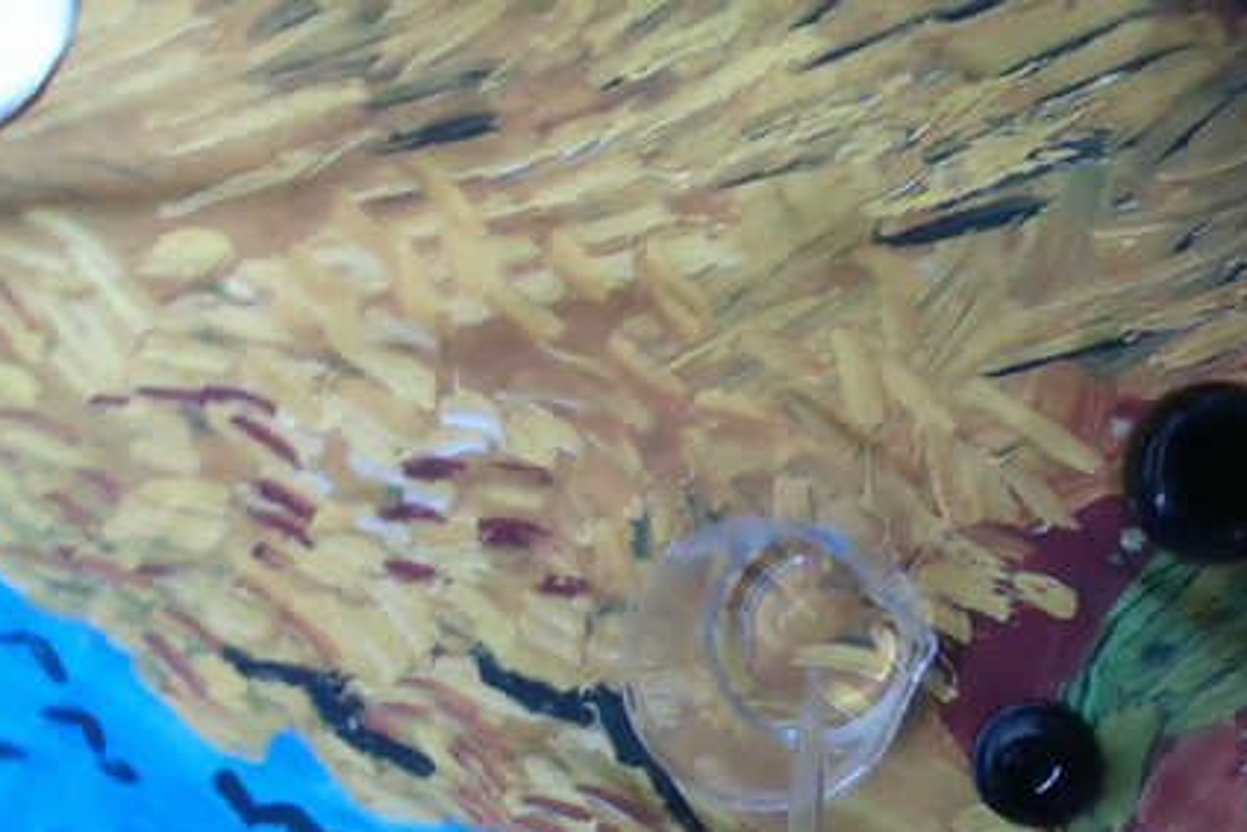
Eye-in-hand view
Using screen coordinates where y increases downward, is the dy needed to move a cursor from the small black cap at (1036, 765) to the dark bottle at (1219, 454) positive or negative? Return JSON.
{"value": "negative"}
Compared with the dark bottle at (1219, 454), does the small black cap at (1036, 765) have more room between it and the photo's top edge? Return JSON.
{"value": "yes"}
